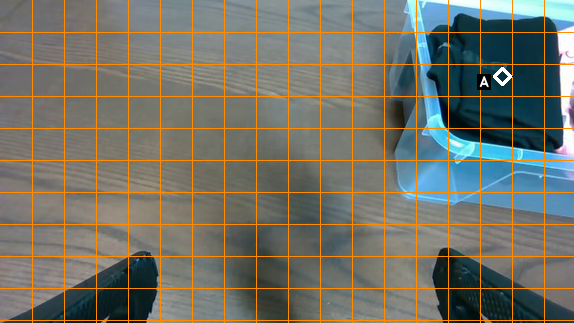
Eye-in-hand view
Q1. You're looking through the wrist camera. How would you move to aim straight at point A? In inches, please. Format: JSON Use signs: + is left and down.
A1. {"left_in": -8.5, "down_in": -0.8}

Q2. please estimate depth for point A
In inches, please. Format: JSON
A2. {"result_in": 11.4}

